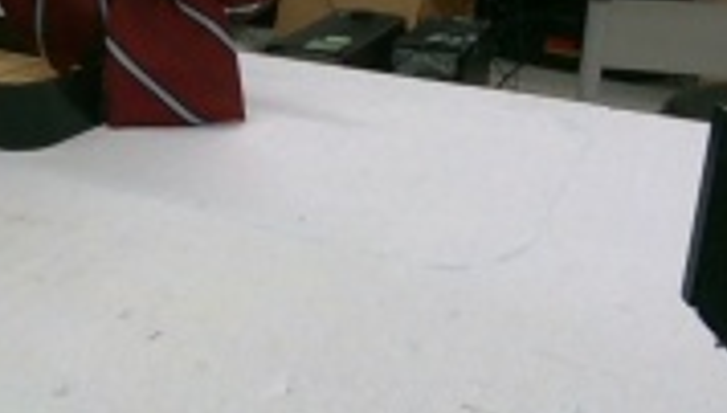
Prompt: What distance separates the point at 34,181 from the camera? In cm, please.
Response: approximately 33 cm

Prompt: Do you think the point at 104,226 or the point at 667,173 is closer to the camera?
Response: the point at 104,226

Prompt: How far are the point at 594,259 and the point at 381,104 from each other? In cm, please.
Response: approximately 17 cm

Prompt: Give me the range from the camera to the point at 226,292. In cm, please.
Response: approximately 27 cm

Prompt: how far away is the point at 381,104 from the camera in this shot
In cm, please.
Response: approximately 44 cm

Prompt: Tell me the distance from the viewpoint to the point at 434,361. In cm, please.
Response: approximately 24 cm

Prompt: how far away is the point at 594,259 from the camera in this shot
In cm, please.
Response: approximately 30 cm

